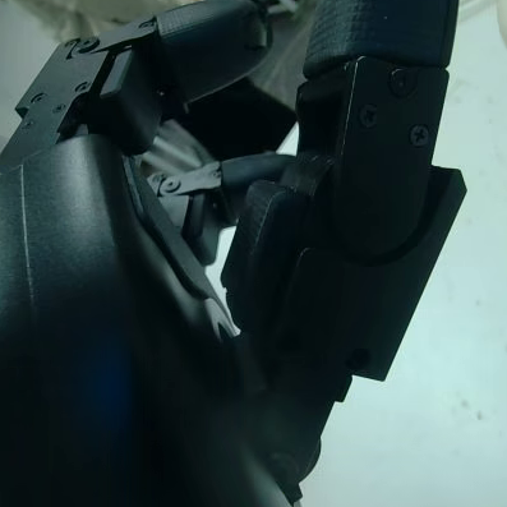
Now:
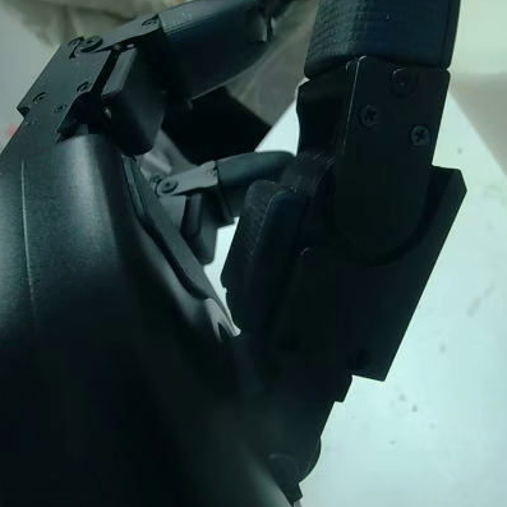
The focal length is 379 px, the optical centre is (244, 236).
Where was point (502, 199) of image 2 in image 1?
out of view
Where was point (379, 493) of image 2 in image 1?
out of view
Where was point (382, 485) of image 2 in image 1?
[446, 499]
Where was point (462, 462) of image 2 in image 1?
out of view
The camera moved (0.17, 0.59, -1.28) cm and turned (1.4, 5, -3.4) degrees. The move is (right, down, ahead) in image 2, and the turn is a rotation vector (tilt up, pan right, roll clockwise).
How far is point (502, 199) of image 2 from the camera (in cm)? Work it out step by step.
Same point in image 1: out of view, so can't triangulate
Estimated depth ≈ 22.4 cm
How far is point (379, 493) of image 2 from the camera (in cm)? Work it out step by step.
Same point in image 1: out of view, so can't triangulate
Estimated depth ≈ 20.5 cm
